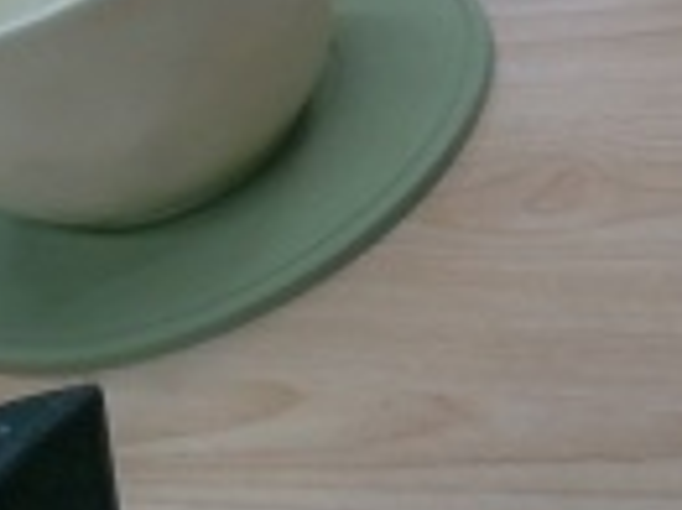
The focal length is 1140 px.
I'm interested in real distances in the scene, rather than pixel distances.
[request] Work out how far the spot at pixel (367, 247) is from the spot at pixel (616, 330). Answer in a sentence.
[reply] Measured in 3D, the distance from the spot at pixel (367, 247) to the spot at pixel (616, 330) is 2.5 in.
[request] How far does the camera sit from the spot at pixel (544, 54)? Answer in a sentence.
[reply] The spot at pixel (544, 54) has a depth from the camera of 10.9 in.
[request] Of the spot at pixel (616, 330) and the spot at pixel (96, 231), which one is farther from the camera? Answer in a sentence.
[reply] As for the spot at pixel (96, 231) and the spot at pixel (616, 330), the farther away is the spot at pixel (96, 231).
[request] I'd like the distance from the camera to the spot at pixel (544, 215). Answer in a sentence.
[reply] The spot at pixel (544, 215) appears at a camera distance of 9.2 in.
[request] What's the 3D distance the spot at pixel (544, 54) to the spot at pixel (153, 13)? Reply in plain English.
[reply] Straight-line distance, the spot at pixel (544, 54) to the spot at pixel (153, 13): 3.9 in.
[request] Estimate depth: the spot at pixel (367, 247). Answer in a sentence.
[reply] From the viewpoint of this photo, the spot at pixel (367, 247) is 9.8 in away.
[request] What's the depth to the spot at pixel (486, 106)? Answer in a sentence.
[reply] Along the camera's viewing axis, the spot at pixel (486, 106) is 10.6 in out.
